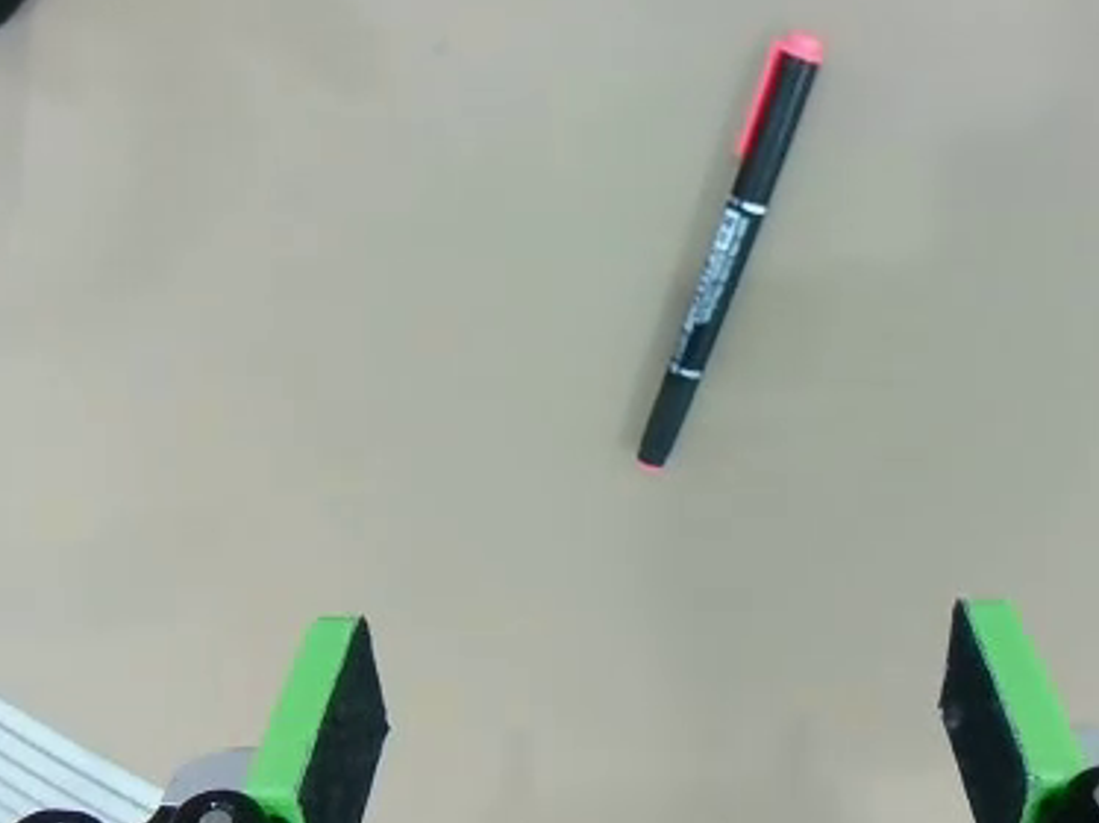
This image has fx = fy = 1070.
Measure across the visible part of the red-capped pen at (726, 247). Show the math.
Physical span ≈ 13.3 cm
Edges: (646, 466), (804, 36)
Apparent span = √((804 − 646)² + (466 − 36)²) = 458 px
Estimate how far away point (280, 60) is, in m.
0.301
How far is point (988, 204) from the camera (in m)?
0.291
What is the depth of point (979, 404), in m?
0.310
